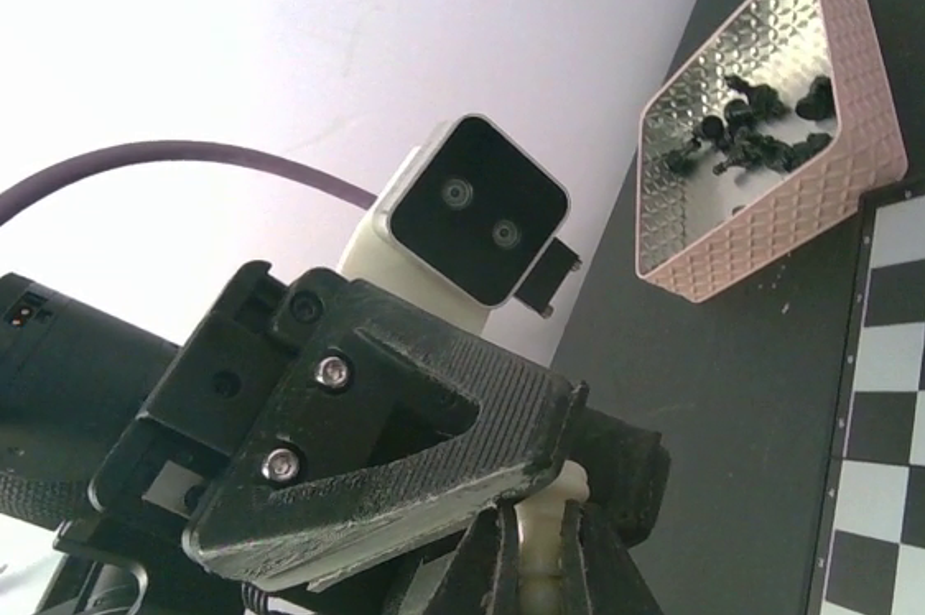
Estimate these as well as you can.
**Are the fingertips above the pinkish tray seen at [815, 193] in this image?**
no

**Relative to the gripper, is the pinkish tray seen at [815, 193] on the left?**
no

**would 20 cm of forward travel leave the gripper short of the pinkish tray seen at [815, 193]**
yes

